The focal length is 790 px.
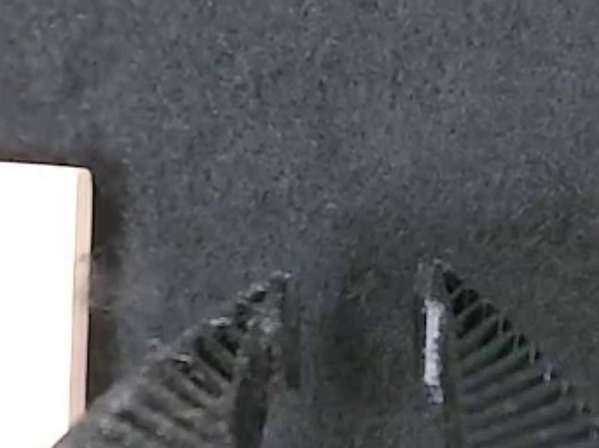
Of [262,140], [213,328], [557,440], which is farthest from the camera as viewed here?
[262,140]

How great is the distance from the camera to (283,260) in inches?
5.45

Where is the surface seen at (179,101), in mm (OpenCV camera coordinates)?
(-21, -21, 137)

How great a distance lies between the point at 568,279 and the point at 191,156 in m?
0.069

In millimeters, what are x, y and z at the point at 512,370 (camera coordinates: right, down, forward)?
(28, 20, 105)

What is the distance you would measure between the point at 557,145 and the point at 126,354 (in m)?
0.083

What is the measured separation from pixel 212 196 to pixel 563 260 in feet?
0.205

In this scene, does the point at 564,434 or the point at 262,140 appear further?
the point at 262,140

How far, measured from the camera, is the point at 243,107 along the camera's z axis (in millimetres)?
136

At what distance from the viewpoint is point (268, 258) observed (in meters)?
0.139

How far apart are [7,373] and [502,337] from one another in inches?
3.26

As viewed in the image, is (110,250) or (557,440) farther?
(110,250)

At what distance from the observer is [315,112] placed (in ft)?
0.446

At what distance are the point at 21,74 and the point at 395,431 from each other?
89 mm

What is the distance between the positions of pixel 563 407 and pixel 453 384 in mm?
14

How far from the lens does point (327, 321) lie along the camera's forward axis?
13.9 cm

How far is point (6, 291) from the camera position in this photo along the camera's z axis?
0.453 ft

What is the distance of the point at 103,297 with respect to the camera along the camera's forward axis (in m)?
0.140

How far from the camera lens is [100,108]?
0.451ft

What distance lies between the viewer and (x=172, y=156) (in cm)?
13.8

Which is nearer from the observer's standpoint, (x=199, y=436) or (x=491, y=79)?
(x=199, y=436)

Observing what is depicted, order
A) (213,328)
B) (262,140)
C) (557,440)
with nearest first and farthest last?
1. (557,440)
2. (213,328)
3. (262,140)

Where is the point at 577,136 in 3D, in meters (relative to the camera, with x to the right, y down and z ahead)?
(0.048, -0.015, 0.135)
